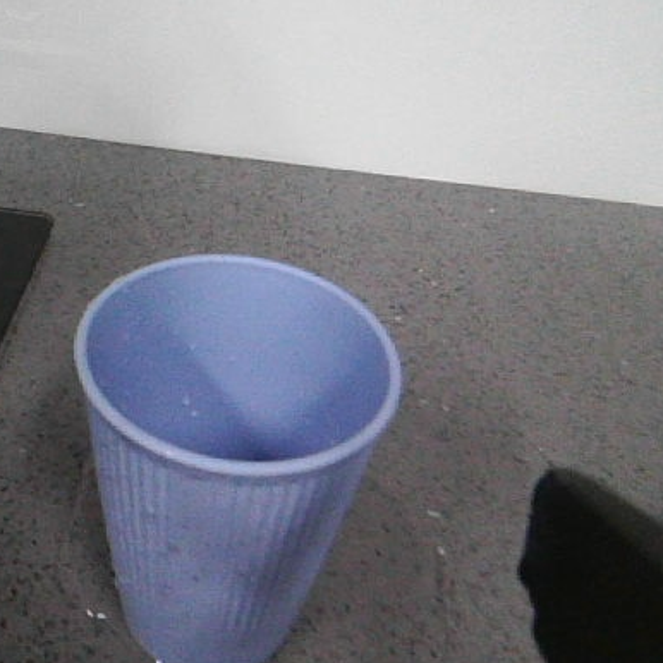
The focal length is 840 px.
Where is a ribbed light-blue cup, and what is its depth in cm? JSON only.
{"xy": [244, 382], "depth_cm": 26.0}
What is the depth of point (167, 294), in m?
0.241
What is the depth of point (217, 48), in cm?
48.6
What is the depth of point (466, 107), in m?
0.504
